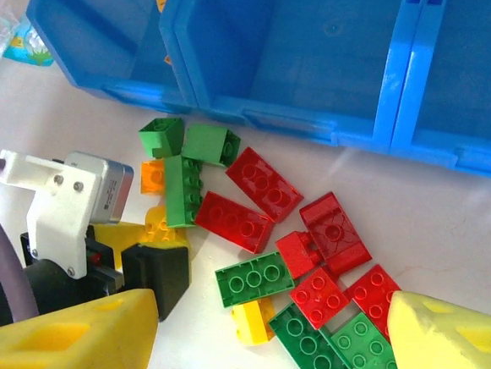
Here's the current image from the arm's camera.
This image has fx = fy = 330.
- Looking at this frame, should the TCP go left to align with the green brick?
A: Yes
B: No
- A
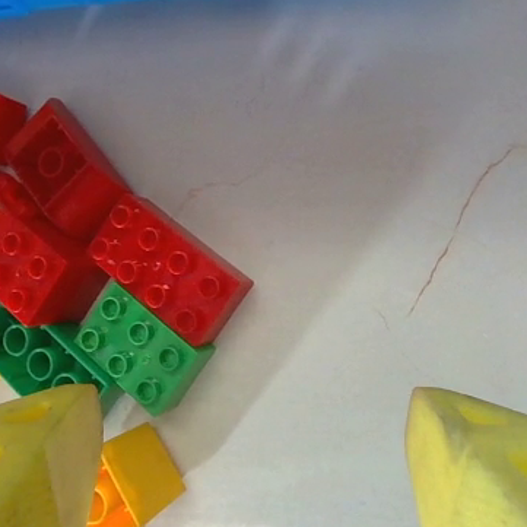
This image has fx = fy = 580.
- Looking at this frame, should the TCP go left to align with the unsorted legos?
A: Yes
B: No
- A
